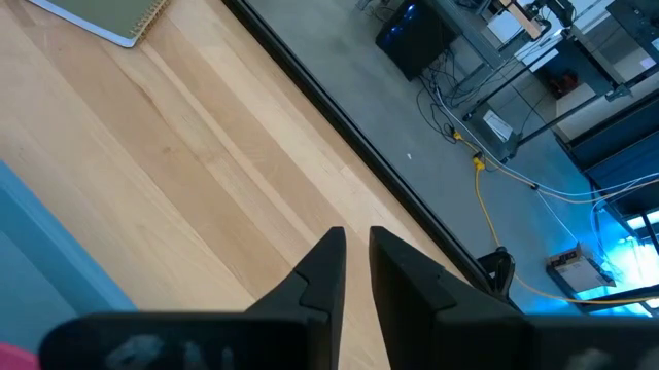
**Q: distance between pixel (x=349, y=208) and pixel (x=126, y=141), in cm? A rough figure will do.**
Looks like 24 cm.

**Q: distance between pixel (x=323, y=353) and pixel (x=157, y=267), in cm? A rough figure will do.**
Looks like 25 cm.

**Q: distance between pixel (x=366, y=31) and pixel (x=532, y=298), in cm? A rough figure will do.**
Looks like 249 cm.

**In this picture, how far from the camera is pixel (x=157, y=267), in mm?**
255 mm from the camera.

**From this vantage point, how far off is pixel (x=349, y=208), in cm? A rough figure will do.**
Approximately 40 cm.

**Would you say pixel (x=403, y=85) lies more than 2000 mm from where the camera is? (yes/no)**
Yes

